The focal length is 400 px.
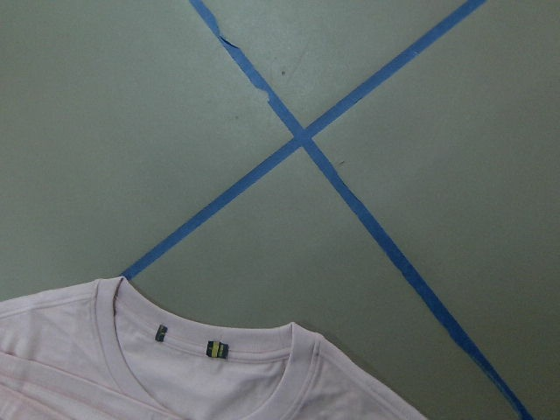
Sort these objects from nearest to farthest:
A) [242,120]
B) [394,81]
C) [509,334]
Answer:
[509,334] → [394,81] → [242,120]

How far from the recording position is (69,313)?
35.2cm

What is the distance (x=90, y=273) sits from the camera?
35.5cm

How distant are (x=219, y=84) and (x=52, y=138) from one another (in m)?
0.17

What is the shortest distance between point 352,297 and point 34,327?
0.28 metres

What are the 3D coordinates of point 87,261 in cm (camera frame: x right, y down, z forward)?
(-17.1, 4.6, 35.7)

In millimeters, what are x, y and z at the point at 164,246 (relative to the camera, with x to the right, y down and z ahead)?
(-99, 32, 344)

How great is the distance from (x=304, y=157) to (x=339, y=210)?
0.05 m

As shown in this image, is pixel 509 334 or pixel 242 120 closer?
pixel 509 334

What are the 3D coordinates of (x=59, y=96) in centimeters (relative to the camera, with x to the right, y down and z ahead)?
(-21.7, -11.0, 39.7)

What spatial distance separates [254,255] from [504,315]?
0.19 meters

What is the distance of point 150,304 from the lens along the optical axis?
337 mm

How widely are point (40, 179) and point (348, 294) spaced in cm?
30.4

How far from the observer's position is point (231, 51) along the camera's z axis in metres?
0.36

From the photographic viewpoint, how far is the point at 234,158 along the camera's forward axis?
13.56 inches

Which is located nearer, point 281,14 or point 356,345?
point 356,345

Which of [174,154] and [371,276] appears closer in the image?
[371,276]

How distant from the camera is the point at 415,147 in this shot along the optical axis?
0.31 metres

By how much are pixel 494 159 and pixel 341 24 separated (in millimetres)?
167

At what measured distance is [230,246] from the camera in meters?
0.33

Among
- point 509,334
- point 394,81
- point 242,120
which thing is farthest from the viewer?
point 242,120

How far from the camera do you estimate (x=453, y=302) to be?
0.946ft

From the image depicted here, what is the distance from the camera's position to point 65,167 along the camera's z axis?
0.38 meters
